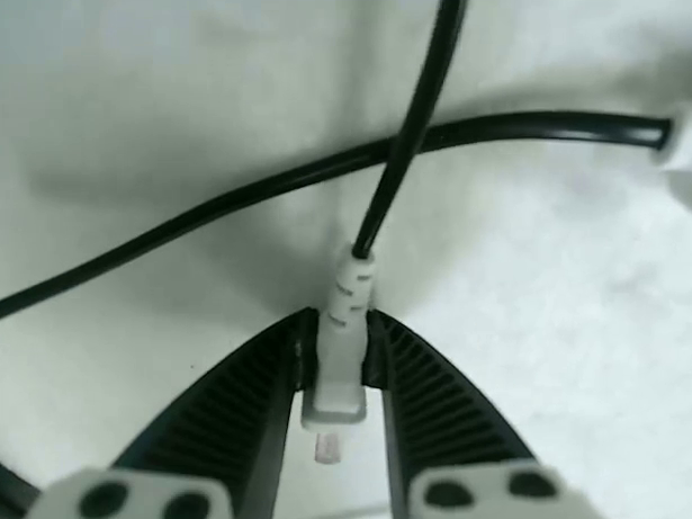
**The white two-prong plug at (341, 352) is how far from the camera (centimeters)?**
around 11.7 cm

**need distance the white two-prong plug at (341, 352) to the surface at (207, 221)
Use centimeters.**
around 4.4 cm

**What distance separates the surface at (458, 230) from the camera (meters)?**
around 0.116 m

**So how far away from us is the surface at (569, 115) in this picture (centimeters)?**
around 9.2 cm

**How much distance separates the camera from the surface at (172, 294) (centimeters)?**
around 14.0 cm

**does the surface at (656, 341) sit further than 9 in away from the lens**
no

